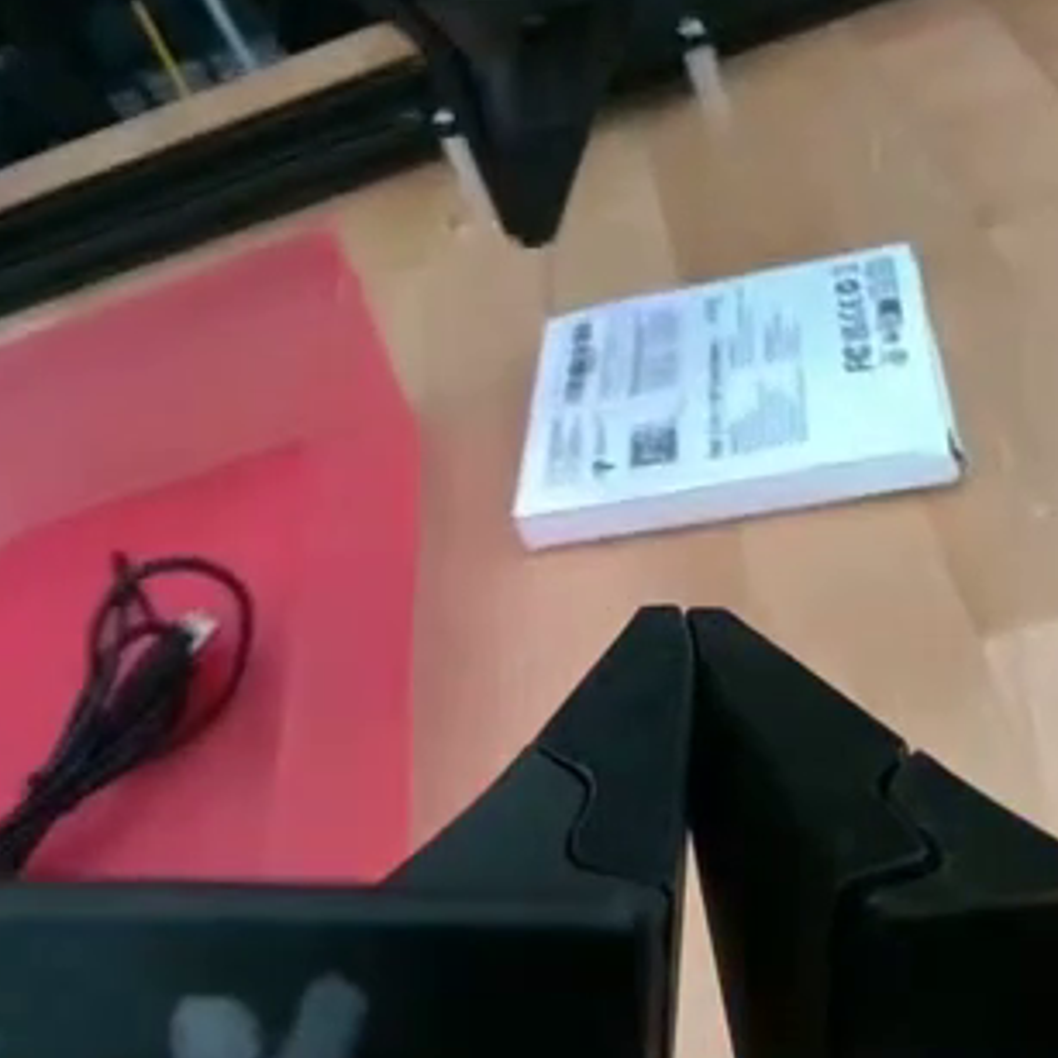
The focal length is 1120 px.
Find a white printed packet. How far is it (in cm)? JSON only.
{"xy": [735, 398], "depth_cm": 31.9}
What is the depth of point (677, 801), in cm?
6.7
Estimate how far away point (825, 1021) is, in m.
0.070
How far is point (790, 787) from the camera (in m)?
0.074
